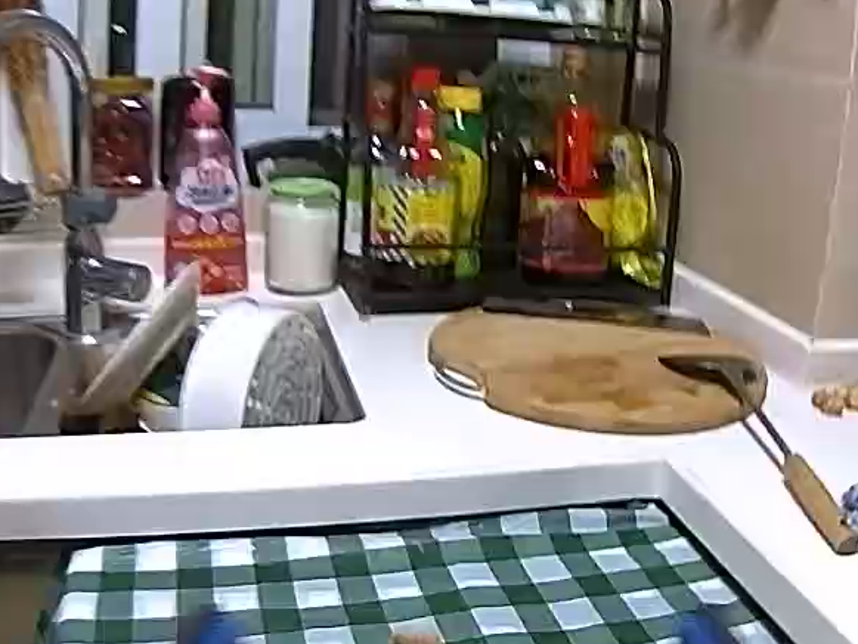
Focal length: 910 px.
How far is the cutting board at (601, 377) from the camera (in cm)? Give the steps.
Actual span ≈ 29.0 cm
Endpoints: (431, 359), (726, 391)
Apparent span = √((726 - 431)² + (391 - 359)²) = 297 px
Depth = focal length × actual span / apparent span = 910 × 29.0 / 297 = 88.9 cm
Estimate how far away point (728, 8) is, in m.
0.98
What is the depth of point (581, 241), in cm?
110.7
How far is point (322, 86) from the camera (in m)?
1.20
